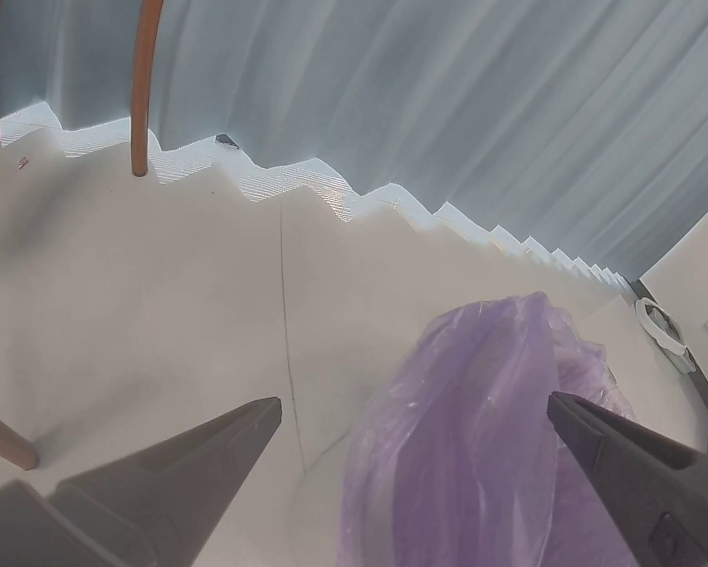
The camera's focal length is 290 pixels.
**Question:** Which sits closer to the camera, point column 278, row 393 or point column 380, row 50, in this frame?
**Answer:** point column 278, row 393

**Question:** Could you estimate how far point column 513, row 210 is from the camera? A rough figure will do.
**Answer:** 78 centimeters

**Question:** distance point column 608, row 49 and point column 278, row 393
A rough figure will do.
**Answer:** 93 centimeters

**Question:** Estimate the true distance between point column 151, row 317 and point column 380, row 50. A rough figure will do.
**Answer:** 57 centimeters

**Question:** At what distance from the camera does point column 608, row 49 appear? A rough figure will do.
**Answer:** 37 centimeters

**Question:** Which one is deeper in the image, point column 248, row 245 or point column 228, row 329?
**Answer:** point column 248, row 245

